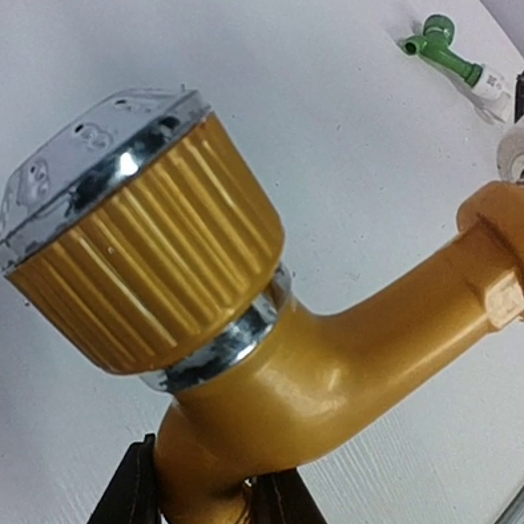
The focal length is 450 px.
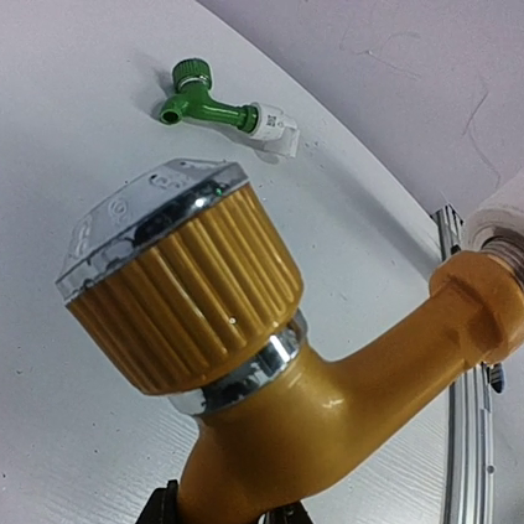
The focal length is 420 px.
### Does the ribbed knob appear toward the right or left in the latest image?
left

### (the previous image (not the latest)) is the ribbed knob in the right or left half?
left

